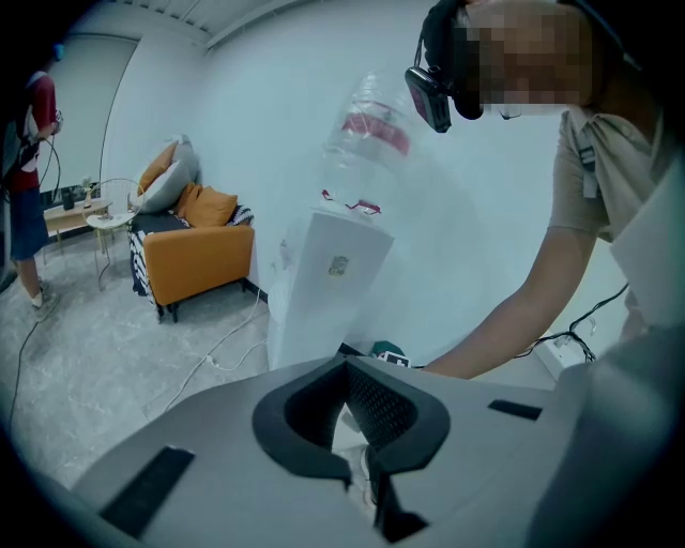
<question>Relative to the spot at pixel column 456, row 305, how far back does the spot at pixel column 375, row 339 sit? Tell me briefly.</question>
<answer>237 mm farther.</answer>
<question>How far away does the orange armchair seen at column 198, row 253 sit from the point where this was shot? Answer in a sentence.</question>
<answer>It's roughly 764 mm from the lens.</answer>
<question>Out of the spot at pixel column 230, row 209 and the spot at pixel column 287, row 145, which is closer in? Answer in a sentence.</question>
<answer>The nearer one is the spot at pixel column 287, row 145.</answer>
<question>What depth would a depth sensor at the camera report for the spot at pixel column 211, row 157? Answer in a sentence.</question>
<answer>It's roughly 1112 mm from the lens.</answer>
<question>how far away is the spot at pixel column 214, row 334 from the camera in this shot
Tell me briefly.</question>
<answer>821 mm or so.</answer>
